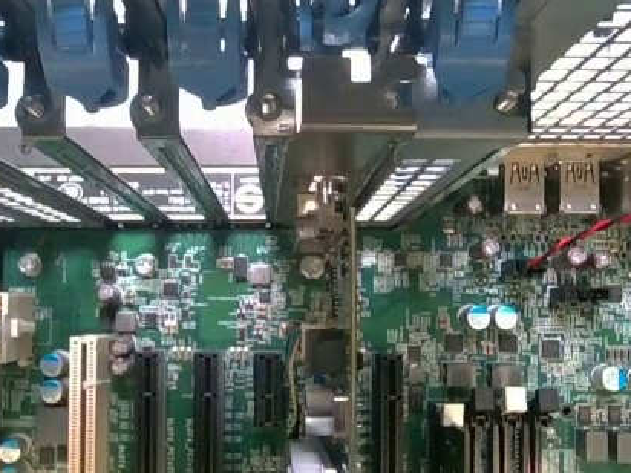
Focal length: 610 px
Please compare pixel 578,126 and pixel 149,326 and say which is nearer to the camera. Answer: Pixel 578,126.
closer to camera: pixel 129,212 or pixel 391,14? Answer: Pretty sure it's pixel 391,14.
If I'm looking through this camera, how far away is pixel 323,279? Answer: It's about 21.4 centimeters away.
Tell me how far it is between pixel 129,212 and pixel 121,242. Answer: I'd say 2.8 centimeters.
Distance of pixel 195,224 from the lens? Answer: 20.7 centimeters.
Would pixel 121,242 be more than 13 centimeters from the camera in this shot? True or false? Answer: true
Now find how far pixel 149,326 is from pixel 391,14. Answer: Looks like 14.2 centimeters.
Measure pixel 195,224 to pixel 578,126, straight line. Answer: That's roughly 12.1 centimeters.
